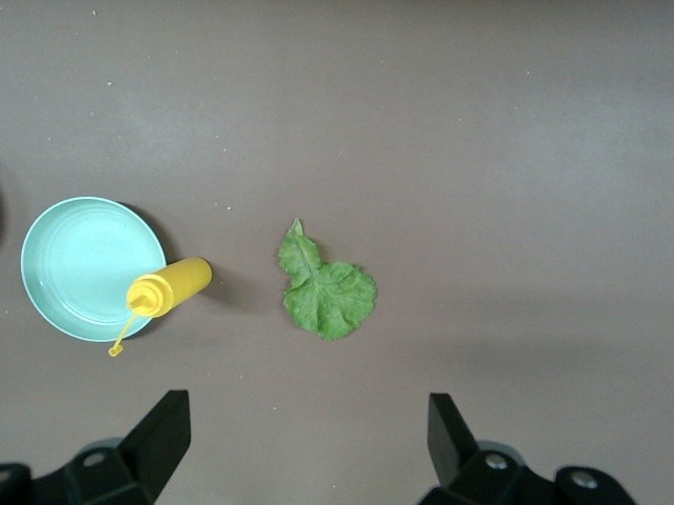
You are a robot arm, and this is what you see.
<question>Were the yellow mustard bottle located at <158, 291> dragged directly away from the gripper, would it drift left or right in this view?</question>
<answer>left</answer>
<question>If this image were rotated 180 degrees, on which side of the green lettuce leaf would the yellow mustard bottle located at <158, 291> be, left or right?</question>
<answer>right</answer>
